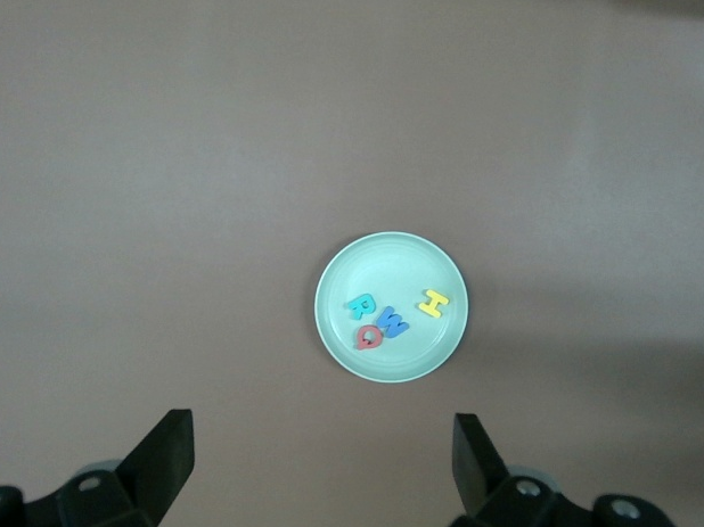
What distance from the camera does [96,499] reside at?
0.098 metres

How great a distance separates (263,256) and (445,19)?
1.292 feet

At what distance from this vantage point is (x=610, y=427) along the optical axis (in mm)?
613

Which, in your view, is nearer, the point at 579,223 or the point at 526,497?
the point at 526,497

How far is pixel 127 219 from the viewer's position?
59.5 cm

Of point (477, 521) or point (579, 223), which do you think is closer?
point (477, 521)

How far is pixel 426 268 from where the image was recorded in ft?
1.941

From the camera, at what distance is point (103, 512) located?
92 millimetres

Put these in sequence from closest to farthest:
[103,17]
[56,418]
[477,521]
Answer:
1. [477,521]
2. [103,17]
3. [56,418]

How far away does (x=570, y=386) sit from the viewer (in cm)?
60.9

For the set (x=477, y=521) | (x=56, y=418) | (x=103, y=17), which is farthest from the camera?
(x=56, y=418)

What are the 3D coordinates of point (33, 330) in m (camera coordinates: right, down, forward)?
(-0.442, 0.093, 0.606)

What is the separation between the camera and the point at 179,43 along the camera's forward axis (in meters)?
0.580

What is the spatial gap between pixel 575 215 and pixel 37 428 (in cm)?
80.5

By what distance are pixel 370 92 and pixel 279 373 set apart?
0.399m

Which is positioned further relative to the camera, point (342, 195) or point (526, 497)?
point (342, 195)

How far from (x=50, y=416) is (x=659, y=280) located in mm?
868

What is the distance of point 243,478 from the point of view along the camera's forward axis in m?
0.621

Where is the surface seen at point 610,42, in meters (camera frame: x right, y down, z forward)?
(0.339, -0.291, 0.579)

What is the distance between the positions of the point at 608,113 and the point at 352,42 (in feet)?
1.156

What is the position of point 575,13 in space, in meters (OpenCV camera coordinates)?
(0.293, -0.328, 0.576)

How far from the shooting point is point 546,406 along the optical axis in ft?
2.006

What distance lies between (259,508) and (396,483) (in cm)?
20.1
